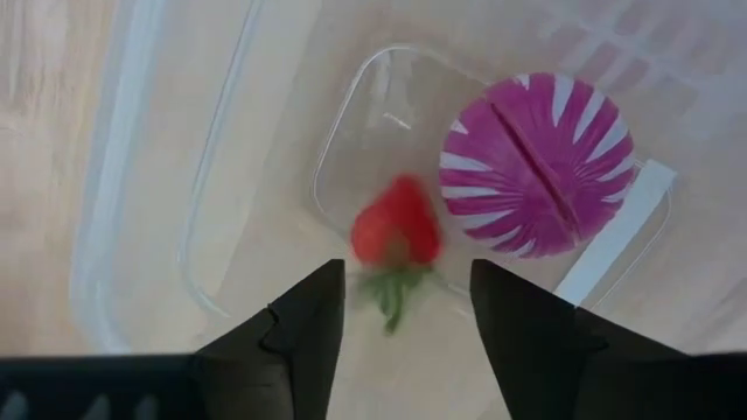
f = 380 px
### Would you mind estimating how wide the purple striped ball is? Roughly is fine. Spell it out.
fifty millimetres

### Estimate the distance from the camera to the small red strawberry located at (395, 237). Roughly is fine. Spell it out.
one hundred forty-one millimetres

